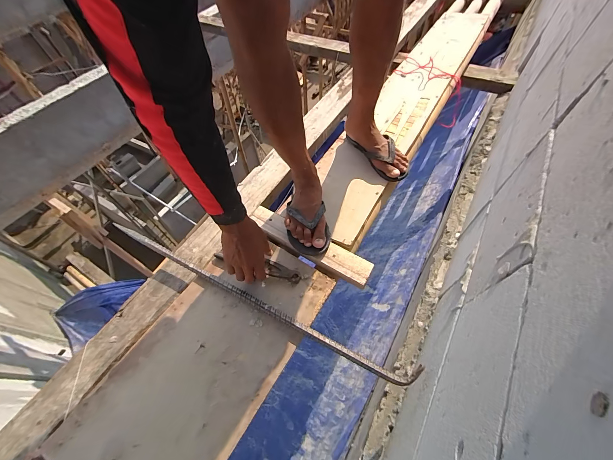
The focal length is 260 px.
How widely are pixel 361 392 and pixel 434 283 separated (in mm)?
488

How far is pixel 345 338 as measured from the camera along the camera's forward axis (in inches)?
45.88

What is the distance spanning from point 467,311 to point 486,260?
4.04 inches

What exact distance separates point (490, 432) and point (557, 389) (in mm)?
90

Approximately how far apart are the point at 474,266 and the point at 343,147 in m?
0.51

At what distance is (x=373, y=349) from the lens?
100.4 cm

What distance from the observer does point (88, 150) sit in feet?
5.05

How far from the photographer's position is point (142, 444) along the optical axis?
0.46 meters

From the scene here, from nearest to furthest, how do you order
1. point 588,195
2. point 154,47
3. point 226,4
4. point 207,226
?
point 154,47
point 588,195
point 226,4
point 207,226

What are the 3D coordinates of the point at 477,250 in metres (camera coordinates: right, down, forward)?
(0.358, 0.043, 0.547)

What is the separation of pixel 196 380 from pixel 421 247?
1.01 m

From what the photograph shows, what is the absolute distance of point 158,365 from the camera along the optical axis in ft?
1.74

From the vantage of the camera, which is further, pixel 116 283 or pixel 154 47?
pixel 116 283

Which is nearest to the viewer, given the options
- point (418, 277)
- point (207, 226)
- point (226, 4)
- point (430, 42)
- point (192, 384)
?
point (226, 4)

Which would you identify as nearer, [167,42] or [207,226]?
[167,42]

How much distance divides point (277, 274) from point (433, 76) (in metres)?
0.97

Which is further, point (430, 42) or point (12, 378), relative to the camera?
point (12, 378)

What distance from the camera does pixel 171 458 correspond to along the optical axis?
447 millimetres

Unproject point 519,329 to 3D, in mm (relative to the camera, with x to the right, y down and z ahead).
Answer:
(233, 109, 286)

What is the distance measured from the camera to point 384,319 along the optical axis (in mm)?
1067

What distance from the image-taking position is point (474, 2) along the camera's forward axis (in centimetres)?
144.9

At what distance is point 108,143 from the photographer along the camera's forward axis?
1609 millimetres

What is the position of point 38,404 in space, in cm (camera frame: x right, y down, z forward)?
(-53.4, 34.9, 52.2)
